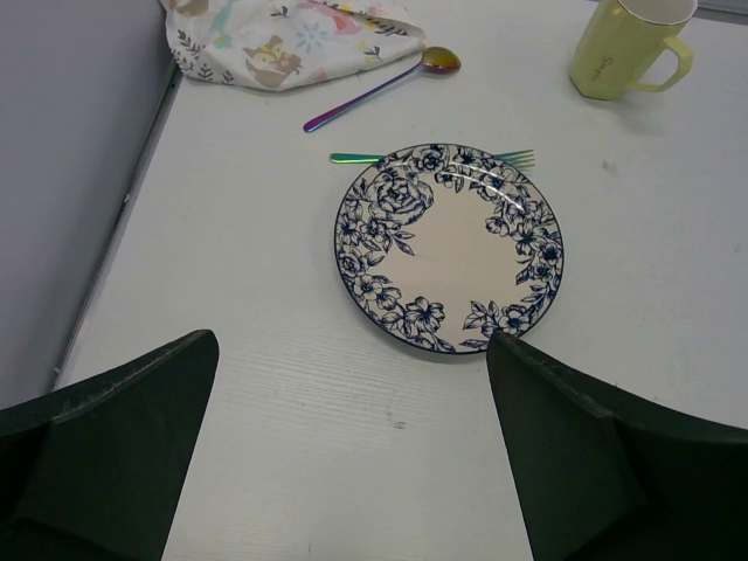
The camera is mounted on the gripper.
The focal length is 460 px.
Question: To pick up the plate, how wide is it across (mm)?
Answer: 214 mm

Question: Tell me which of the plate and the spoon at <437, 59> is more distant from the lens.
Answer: the spoon

